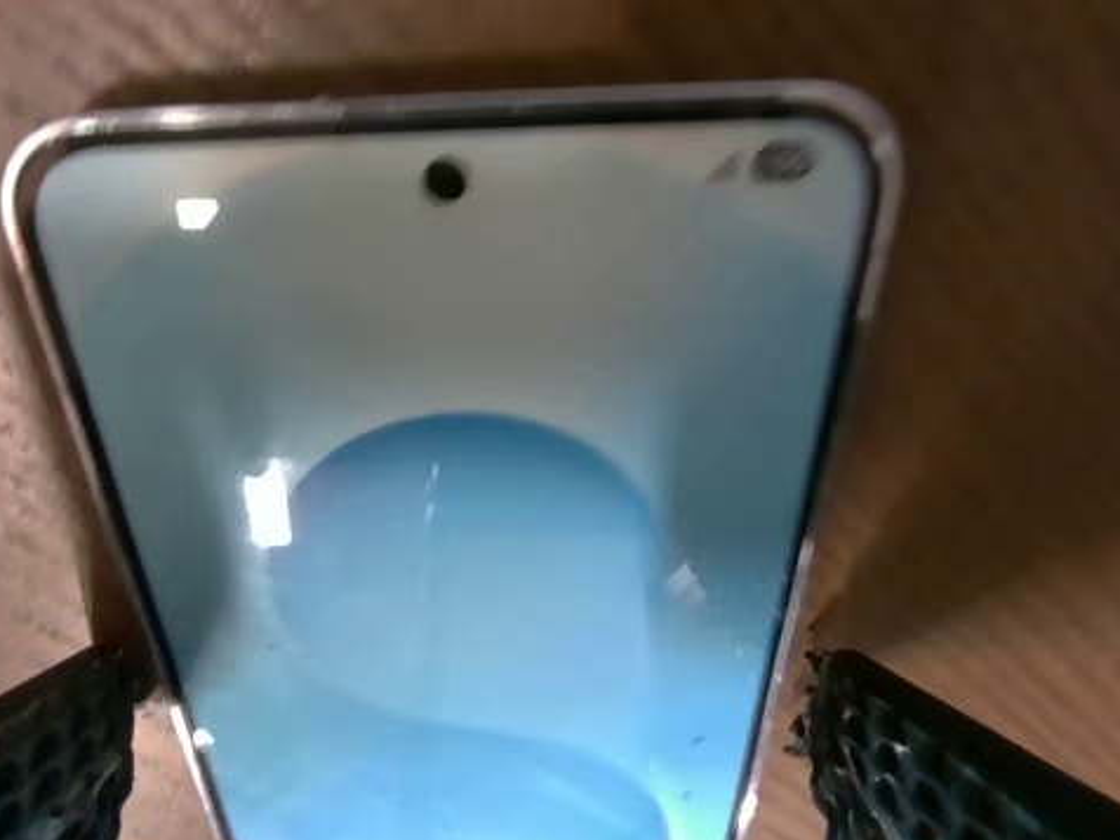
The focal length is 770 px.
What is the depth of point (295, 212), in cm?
6.2
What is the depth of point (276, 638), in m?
0.084
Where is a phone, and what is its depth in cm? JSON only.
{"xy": [452, 328], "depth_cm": 6.7}
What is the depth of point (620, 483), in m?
0.075
